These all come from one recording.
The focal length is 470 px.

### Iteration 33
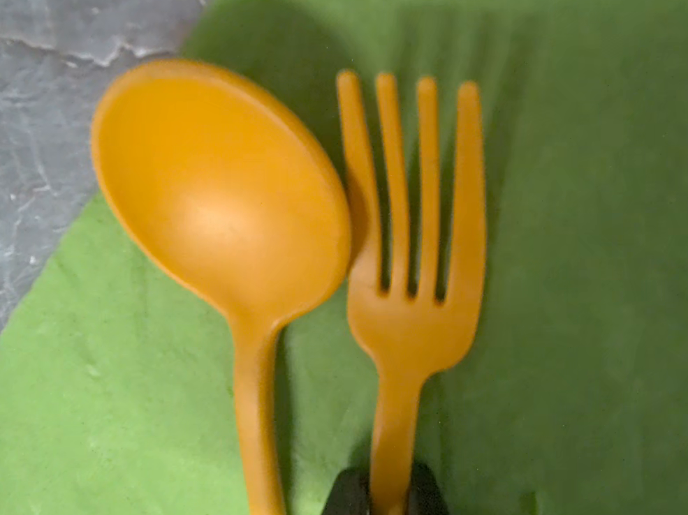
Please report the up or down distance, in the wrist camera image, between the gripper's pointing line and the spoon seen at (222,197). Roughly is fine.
2 inches up

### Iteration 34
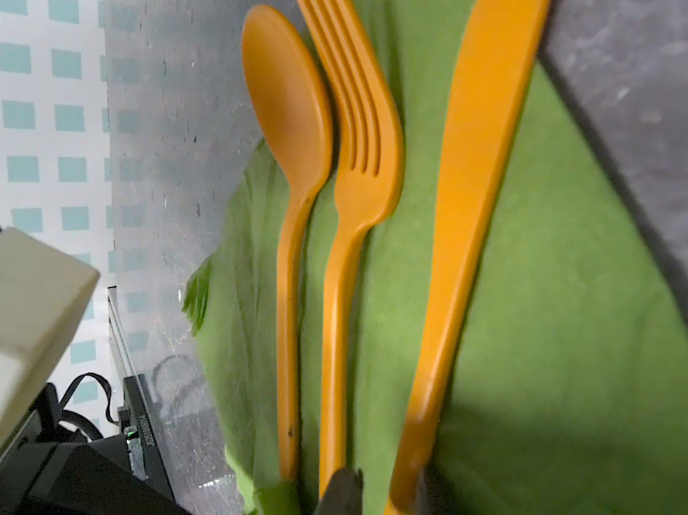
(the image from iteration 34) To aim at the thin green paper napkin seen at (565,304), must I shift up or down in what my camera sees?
up
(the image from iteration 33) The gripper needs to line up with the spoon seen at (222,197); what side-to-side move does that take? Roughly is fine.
1 inch to the left
